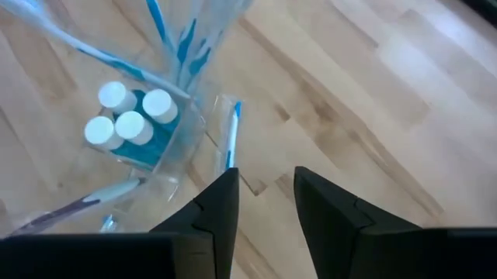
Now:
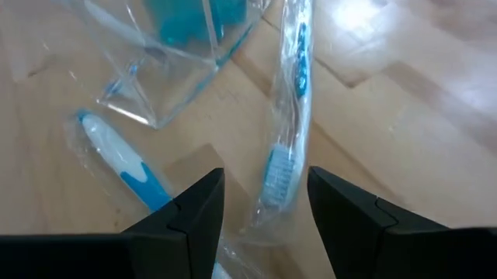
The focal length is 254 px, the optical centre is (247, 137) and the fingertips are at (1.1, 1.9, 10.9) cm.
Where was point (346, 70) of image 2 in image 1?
[253, 181]
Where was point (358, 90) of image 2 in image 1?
[260, 196]
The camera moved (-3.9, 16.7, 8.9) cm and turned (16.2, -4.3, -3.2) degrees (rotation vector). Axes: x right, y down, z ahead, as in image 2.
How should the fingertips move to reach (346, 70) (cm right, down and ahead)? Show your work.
In image 1: (253, 181)
Lens distortion: small
With the camera's turn undone = (253, 181) rotated by (-16.2, 4.3, 3.2) degrees = (269, 262)
Disparity in y = 262 - 70 = 192 px
Pixels from centre = 262 - 137 = 125 px
Depth = (focal length * move down - pixels from centre * move ahead) / disparity = (254 * 16.7 - 125 * 8.9) / 192 = (4241.8 - 1112.5) / 192 = 3129.3 / 192 = 16.3 cm
Right of the camera = (x - centre x) * depth / focal length = (346 - 247) * 16.3 / 254 = 6.4 cm
Down from the camera = (y - centre y) * depth / focal length = (70 - 137) * 16.3 / 254 = -4.3 cm
Offset = (right, down, depth) - fingertips = (6.4, -4.3, 16.3) - (1.1, 1.9, 10.9) = (5.3, -6.2, 5.4) cm
Would closing now pinch that exact spot? no
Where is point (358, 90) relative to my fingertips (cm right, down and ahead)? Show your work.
In image 1: (260, 196)
Lens distortion: small
With the camera's turn undone = (260, 196) rotated by (-16.2, 4.3, 3.2) degrees = (276, 281)
Disparity in y = 281 - 90 = 191 px
Pixels from centre = 281 - 137 = 144 px
Depth = (focal length * move down - pixels from centre * move ahead) / disparity = (254 * 16.7 - 144 * 8.9) / 191 = (4241.8 - 1281.6) / 191 = 2960.2 / 191 = 15.5 cm
Right of the camera = (x - centre x) * depth / focal length = (358 - 247) * 15.5 / 254 = 6.8 cm
Down from the camera = (y - centre y) * depth / focal length = (90 - 137) * 15.5 / 254 = -2.9 cm
Offset = (right, down, depth) - fingertips = (6.8, -2.9, 15.5) - (1.1, 1.9, 10.9) = (5.7, -4.8, 4.6) cm
Would closing now pinch that exact spot? no
